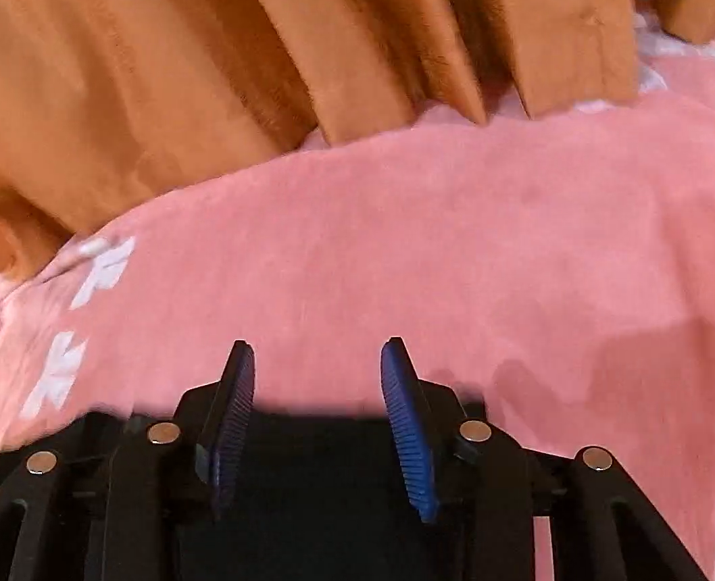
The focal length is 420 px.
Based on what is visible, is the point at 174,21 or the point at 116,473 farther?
the point at 174,21

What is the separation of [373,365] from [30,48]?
0.400 metres

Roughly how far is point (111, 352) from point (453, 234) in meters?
0.365

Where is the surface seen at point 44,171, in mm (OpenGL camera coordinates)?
(-326, 120, -333)

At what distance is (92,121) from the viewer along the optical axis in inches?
12.32

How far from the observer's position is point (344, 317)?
315mm

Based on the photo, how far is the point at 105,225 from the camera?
0.427 m

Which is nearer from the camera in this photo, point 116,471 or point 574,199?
point 116,471

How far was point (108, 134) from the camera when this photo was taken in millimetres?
331

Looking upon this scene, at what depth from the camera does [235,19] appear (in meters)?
0.272

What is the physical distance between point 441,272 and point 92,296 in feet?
1.415

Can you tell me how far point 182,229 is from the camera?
44.7cm

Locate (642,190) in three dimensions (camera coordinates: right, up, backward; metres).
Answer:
(0.226, 0.070, -0.264)

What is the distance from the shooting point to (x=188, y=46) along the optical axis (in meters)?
0.277

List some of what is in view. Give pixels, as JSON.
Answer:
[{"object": "garment", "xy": [314, 540]}]

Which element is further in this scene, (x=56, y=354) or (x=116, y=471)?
(x=56, y=354)

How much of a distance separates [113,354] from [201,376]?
13.9 cm

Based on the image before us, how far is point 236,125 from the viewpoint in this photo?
0.350 meters
